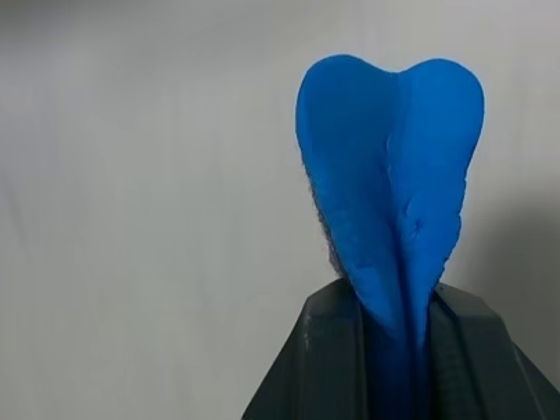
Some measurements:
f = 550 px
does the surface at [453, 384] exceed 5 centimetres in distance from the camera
Yes.
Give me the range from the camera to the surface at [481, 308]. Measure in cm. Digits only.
8.0
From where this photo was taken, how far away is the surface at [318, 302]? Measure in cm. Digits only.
8.3
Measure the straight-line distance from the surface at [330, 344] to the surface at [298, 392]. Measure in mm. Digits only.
8
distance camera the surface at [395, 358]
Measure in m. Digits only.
0.078
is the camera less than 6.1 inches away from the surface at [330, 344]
Yes.
